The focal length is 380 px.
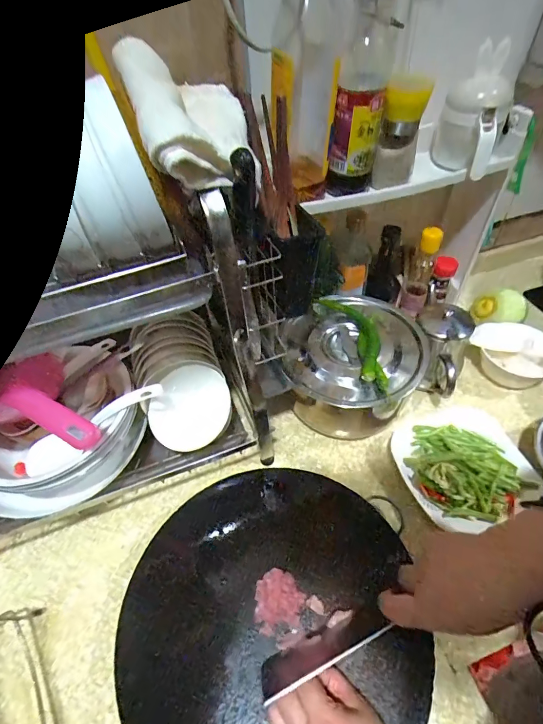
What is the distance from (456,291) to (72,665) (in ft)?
2.732

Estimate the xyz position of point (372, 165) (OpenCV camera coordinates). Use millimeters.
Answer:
(132, -256, 497)

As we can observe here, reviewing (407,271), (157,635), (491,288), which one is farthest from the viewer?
(491,288)

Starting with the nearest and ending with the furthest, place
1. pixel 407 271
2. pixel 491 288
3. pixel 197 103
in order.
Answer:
pixel 197 103 < pixel 407 271 < pixel 491 288

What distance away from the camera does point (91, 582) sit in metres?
0.507

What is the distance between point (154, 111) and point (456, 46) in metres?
0.436

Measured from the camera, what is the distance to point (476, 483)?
1.703 feet

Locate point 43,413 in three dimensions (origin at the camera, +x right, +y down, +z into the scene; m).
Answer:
(-0.225, 0.051, 0.378)

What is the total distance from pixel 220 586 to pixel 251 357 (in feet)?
0.911

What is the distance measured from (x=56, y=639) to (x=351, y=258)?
0.671m

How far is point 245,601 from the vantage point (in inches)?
17.67

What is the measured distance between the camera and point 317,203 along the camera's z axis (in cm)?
50.6

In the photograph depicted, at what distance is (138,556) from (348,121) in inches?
24.16

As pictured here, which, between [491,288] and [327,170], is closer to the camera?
[327,170]

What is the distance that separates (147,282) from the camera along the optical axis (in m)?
0.371

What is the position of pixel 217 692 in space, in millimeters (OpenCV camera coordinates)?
(-57, 345, 399)

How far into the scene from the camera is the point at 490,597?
34.1 centimetres

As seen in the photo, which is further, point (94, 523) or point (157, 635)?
point (94, 523)

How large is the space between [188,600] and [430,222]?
668 millimetres

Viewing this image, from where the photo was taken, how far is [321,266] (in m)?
0.650

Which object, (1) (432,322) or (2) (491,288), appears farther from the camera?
(2) (491,288)

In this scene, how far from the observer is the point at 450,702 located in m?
0.411

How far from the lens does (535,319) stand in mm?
753
